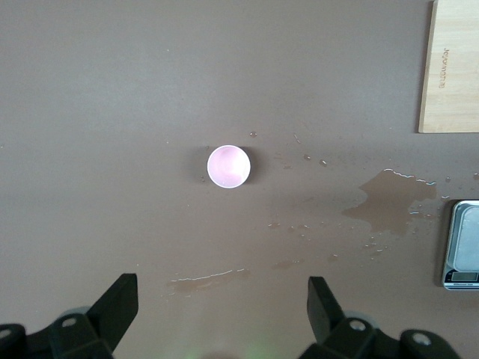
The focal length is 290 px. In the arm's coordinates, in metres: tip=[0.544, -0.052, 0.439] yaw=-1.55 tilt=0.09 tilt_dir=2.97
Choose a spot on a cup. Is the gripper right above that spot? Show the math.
Cup: pixel (228, 167)
Spot straight below the gripper: (239, 182)
Error right in the image ≈ -0.020 m
Error up in the image ≈ 0.025 m
Image right, in the arm's axes = (cos(yaw), sin(yaw)) = (cos(-1.55), sin(-1.55)) = (0.021, -1.000)
Image up, in the arm's axes = (-sin(yaw), cos(yaw)) = (1.000, 0.021)
Move = error right × image right + error up × image up = -0.020 × (0.021, -1.000) + 0.025 × (1.000, 0.021) = (0.025, 0.021) m
New position = tip + move = (0.544, -0.052) + (0.025, 0.021) = (0.569, -0.031) m
Length of the move = √(0.025² + 0.021²) = 0.033 m
Lined up (within 0.02 m)? 0.033 ≥ 0.02, so no
